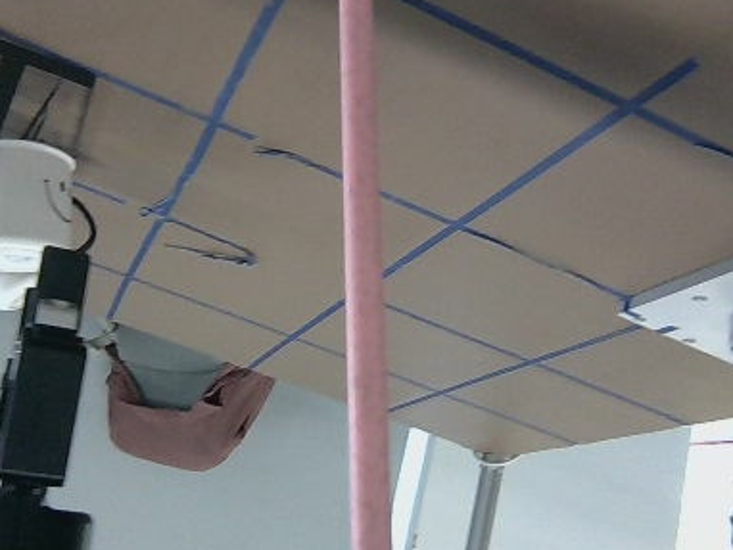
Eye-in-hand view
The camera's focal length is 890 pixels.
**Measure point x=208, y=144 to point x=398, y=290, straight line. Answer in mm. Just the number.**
297

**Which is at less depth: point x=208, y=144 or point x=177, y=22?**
point x=177, y=22

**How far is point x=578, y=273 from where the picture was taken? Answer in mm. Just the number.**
850

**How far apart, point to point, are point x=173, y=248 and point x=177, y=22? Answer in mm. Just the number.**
438

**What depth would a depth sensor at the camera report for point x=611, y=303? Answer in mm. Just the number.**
893

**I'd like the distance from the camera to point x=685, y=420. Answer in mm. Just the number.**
1152

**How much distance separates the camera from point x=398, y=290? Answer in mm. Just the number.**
990

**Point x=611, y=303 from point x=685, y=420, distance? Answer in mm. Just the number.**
344

